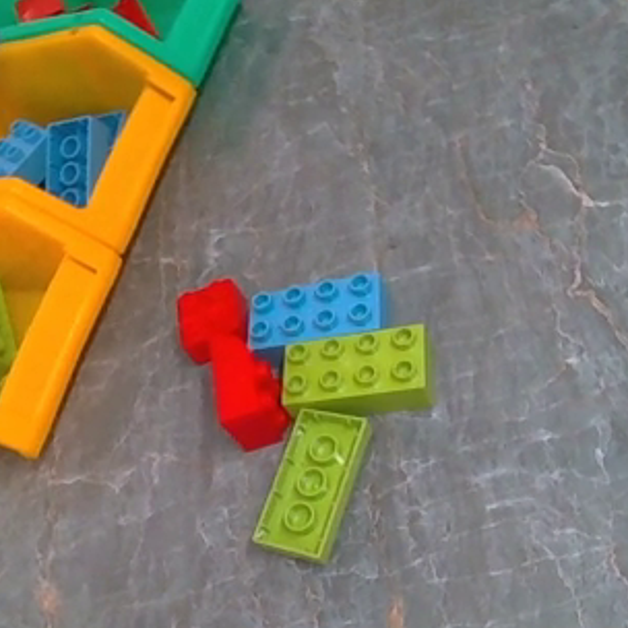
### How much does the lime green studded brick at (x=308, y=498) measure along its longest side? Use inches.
Roughly 2.5in

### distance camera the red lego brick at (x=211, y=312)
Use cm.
Roughly 40.2cm

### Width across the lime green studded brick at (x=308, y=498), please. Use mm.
Roughly 33mm

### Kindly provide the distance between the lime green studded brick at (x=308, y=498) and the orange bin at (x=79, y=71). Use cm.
Roughly 30.7cm

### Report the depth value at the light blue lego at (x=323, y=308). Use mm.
Roughly 377mm

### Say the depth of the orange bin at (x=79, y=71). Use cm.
Roughly 48.6cm

